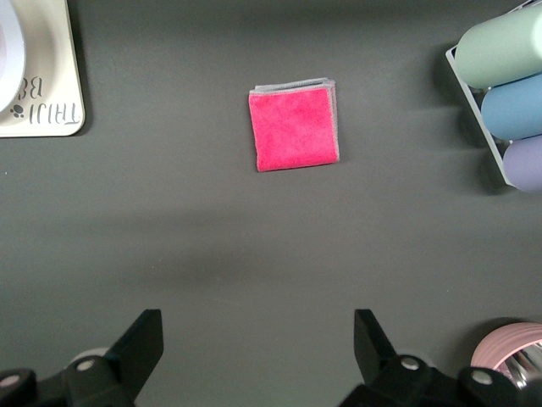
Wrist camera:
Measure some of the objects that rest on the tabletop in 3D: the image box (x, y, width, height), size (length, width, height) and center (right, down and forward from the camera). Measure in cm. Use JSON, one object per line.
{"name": "pink folded cloth", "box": [249, 78, 90, 93], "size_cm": [12.0, 11.9, 1.9], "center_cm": [3.4, -11.3, 47.5]}

